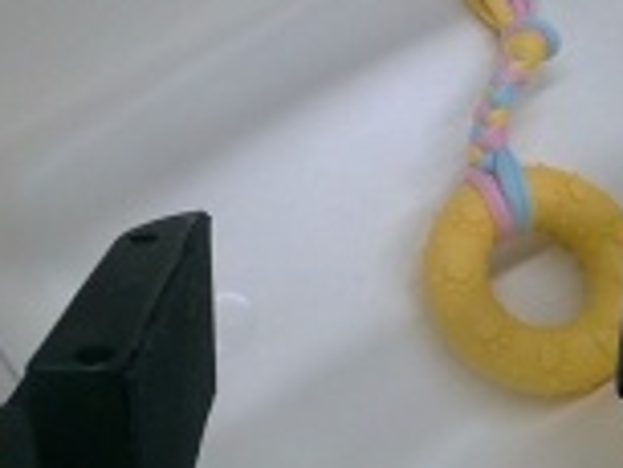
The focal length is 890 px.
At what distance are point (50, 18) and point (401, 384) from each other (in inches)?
5.57

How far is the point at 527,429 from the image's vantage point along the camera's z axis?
0.26m

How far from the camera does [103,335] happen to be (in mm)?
79

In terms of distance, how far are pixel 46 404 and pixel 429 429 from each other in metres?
0.19

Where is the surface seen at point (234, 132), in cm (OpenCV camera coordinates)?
(-2.4, -3.2, 28.2)

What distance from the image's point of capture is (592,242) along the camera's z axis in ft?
0.87

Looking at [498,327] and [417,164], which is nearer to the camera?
[498,327]

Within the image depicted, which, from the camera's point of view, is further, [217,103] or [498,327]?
[217,103]

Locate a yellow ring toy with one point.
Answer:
[527,278]

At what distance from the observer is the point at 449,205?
0.26 meters

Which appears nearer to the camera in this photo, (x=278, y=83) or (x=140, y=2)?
(x=140, y=2)

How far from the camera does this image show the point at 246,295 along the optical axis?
265 mm

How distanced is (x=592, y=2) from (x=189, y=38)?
146mm

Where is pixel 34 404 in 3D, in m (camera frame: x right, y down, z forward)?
(-0.023, 0.014, 0.074)

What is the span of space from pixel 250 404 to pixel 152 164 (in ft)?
0.26

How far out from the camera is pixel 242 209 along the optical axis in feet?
0.90

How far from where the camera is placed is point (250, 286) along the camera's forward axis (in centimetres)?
26.6

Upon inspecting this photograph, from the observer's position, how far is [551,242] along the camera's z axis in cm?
27.8
